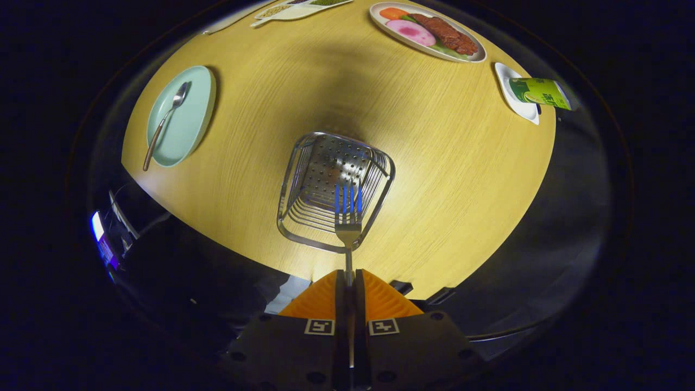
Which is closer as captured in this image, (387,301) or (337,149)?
(387,301)

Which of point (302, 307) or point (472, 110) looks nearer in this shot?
point (302, 307)

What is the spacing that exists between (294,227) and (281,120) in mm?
179

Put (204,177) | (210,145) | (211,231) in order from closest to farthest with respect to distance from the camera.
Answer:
(210,145), (204,177), (211,231)

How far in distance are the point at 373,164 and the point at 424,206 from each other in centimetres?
10.4

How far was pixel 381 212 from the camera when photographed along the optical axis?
247 mm

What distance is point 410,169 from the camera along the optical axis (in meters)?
0.220

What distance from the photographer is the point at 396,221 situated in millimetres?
254

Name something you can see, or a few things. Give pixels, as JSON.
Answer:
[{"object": "spoon", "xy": [178, 97]}, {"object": "fork", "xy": [348, 219]}, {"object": "wire cutlery holder", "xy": [333, 189]}, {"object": "pale green plate", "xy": [190, 117]}]

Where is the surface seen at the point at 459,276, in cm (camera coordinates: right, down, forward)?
(25.7, 20.3, 33.4)

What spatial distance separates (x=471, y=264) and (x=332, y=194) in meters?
0.353

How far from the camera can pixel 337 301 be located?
3.56 inches

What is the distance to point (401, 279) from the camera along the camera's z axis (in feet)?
1.037

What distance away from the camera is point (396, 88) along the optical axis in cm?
17.4

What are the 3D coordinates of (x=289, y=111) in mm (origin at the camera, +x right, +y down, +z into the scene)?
(-78, -131, 186)

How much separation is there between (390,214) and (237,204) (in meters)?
0.236

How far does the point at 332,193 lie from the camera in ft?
0.777

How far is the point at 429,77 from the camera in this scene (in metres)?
0.163
